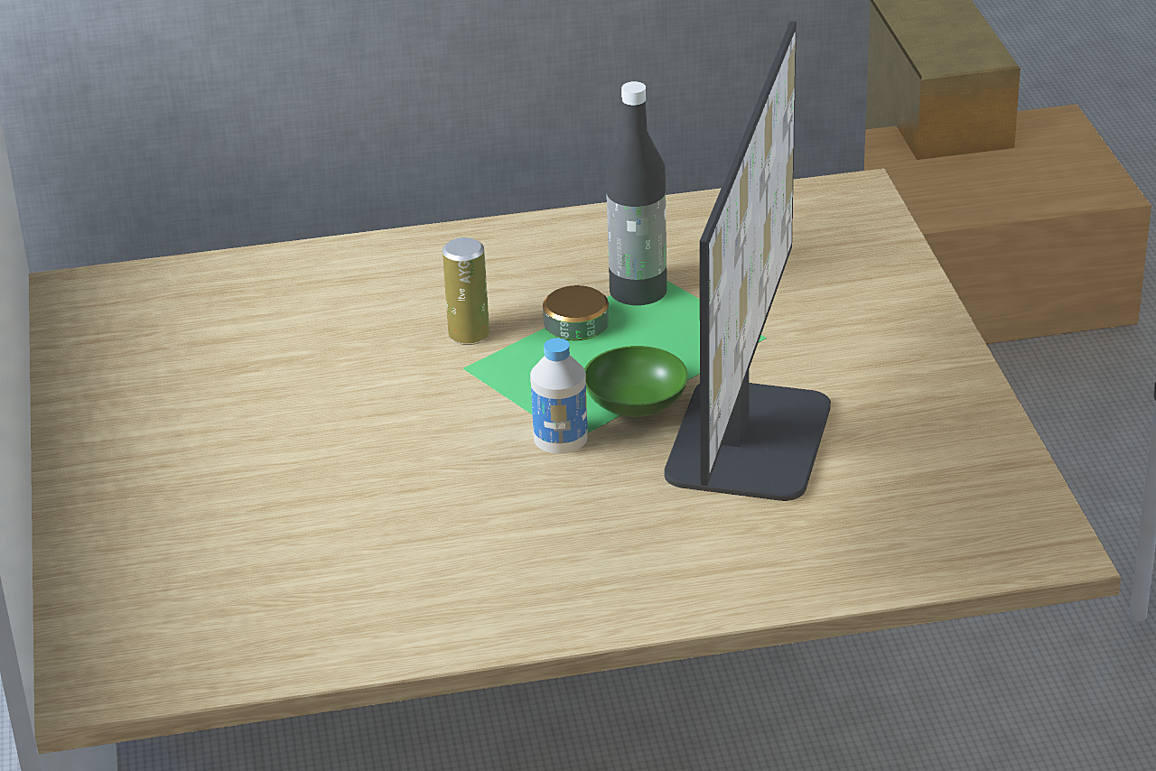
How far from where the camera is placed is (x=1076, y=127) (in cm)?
490.4

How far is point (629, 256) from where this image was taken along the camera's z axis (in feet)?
10.747

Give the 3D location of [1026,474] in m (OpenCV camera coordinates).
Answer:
(0.529, 0.105, 2.991)

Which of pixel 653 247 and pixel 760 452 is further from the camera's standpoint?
pixel 653 247

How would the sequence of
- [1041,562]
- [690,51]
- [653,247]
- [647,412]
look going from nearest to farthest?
[1041,562], [647,412], [653,247], [690,51]

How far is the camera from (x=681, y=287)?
10.994ft

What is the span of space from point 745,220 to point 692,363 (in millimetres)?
410

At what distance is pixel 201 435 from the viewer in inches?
122.42

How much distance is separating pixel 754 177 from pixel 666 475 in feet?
1.252

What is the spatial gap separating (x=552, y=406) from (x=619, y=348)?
0.187m

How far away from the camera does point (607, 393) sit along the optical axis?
10.320ft

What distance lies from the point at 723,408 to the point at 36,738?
82.7 centimetres

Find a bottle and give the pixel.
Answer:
(559, 400)

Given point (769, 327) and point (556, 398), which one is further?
point (769, 327)

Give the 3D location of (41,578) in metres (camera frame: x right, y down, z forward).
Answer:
(-0.612, 0.220, 2.890)

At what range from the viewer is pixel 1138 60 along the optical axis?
5689mm

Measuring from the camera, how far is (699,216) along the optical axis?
3.499 meters

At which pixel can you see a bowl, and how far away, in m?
(636,380), 3.166 m

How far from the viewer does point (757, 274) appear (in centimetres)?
294.9
